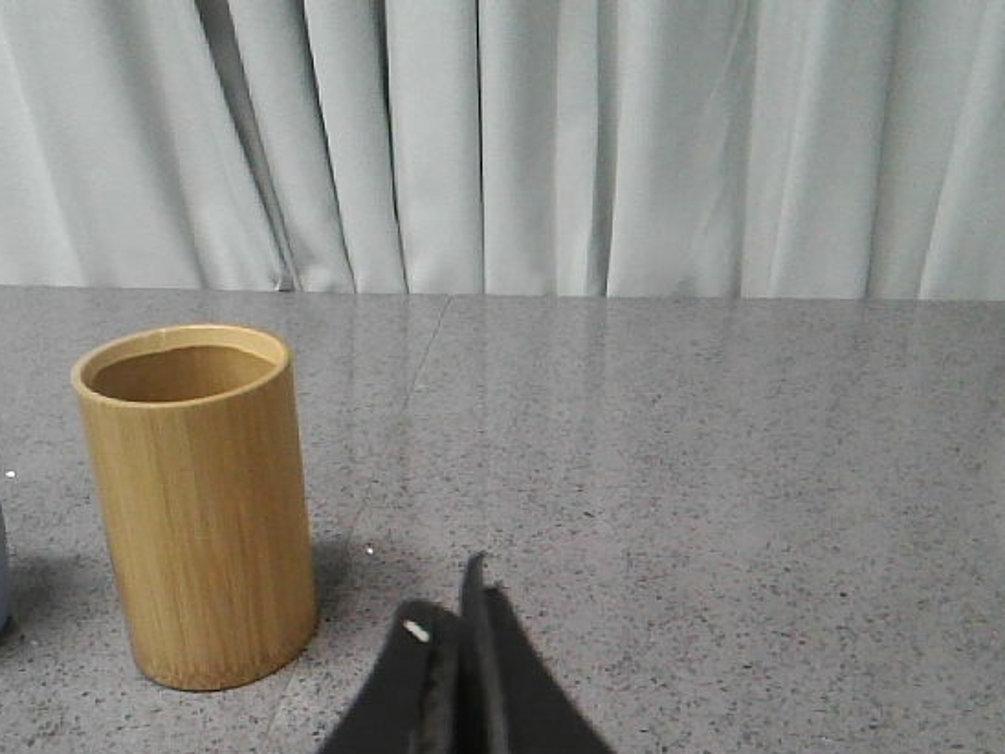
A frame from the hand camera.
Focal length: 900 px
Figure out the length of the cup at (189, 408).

It's about 15.2 centimetres long.

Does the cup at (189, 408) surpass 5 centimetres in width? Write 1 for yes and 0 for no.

1

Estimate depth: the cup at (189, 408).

About 31.6 centimetres.

